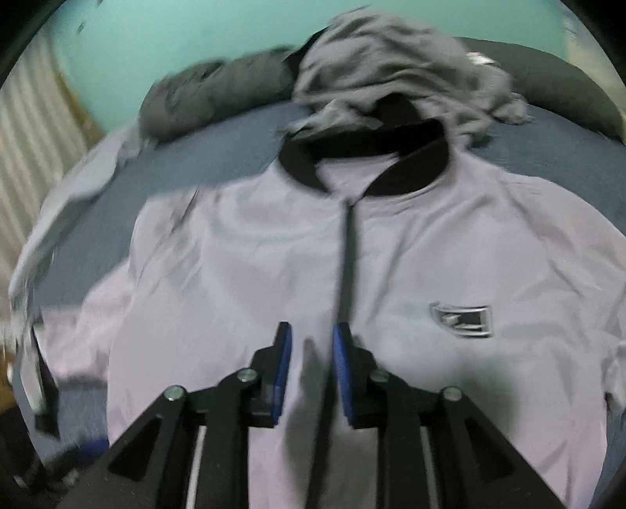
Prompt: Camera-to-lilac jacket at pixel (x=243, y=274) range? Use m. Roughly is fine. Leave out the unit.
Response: 0.18

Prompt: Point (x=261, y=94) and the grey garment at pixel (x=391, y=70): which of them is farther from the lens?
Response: point (x=261, y=94)

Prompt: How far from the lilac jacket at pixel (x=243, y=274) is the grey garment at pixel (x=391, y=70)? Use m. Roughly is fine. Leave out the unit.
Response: 0.36

